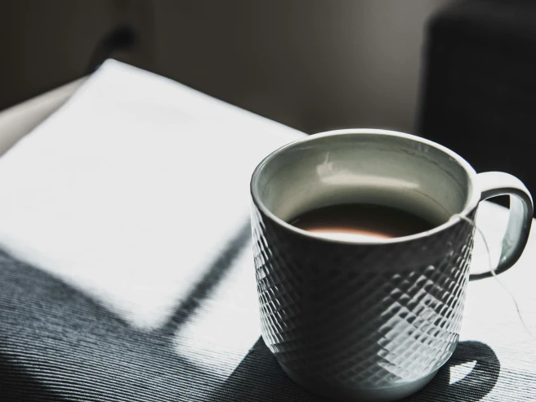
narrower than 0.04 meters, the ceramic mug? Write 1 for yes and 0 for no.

0

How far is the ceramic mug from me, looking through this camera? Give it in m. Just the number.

0.340

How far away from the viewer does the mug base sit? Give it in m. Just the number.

0.373

